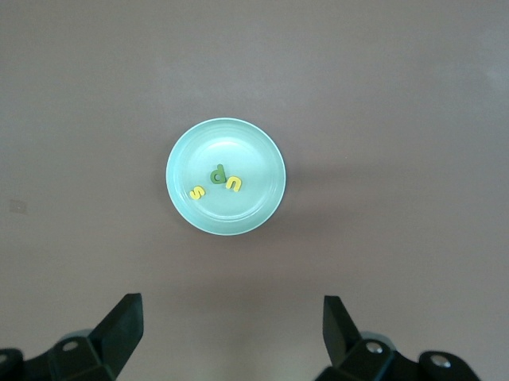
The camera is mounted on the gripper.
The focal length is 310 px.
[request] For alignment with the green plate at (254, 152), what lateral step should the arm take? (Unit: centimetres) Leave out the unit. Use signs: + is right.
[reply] 1.2
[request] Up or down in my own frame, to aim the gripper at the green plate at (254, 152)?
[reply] up
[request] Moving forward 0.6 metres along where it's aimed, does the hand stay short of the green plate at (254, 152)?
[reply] no
